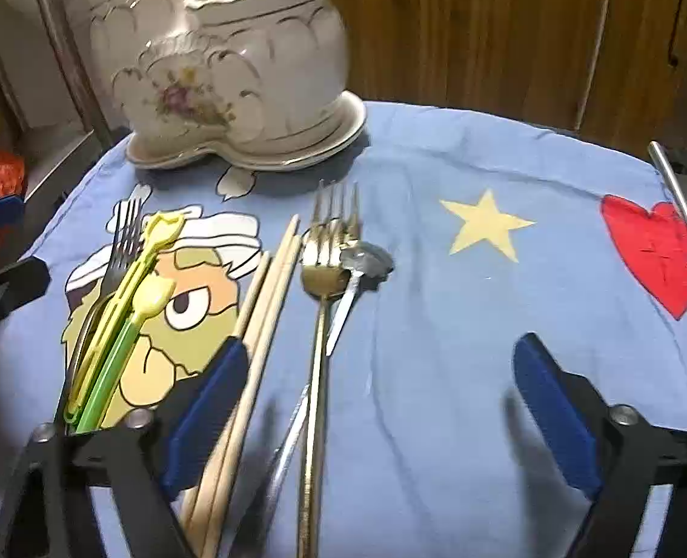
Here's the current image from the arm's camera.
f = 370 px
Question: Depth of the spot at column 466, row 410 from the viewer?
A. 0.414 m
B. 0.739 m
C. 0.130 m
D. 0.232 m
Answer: C

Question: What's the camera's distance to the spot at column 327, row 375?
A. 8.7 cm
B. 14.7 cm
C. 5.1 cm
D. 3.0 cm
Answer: B

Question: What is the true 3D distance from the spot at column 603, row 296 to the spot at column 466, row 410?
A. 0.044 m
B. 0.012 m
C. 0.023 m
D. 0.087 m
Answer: D

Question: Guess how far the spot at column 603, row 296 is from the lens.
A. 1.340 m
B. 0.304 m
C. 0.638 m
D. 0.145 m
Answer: D

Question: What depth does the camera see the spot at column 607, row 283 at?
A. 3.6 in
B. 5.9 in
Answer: B

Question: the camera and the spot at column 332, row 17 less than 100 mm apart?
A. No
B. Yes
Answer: A

